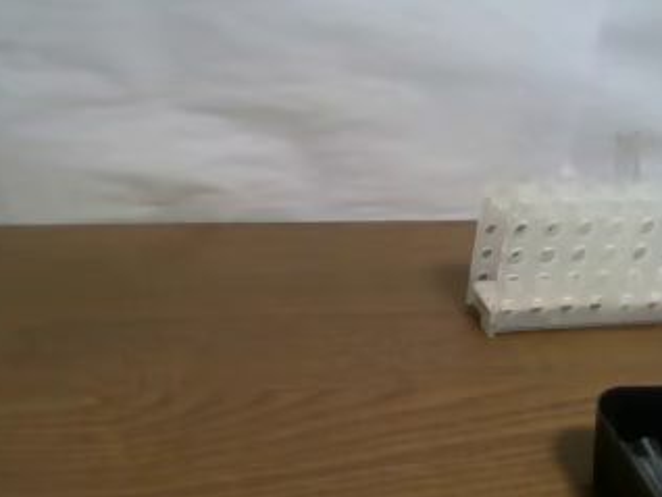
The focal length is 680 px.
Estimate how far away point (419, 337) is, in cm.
46.4
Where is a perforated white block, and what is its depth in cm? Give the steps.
Position in the image: (598, 254)
Endpoints: (609, 185), (616, 322)
Size in the image = sqrt((616 - 609)^2 + (322 - 185)^2) = 137 px
True size: about 9.6 cm
Distance = focal length * true size / size in the image = 680 * 9.6 / 137 = 47.6 cm
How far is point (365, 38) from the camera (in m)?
0.557
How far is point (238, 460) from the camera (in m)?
0.358
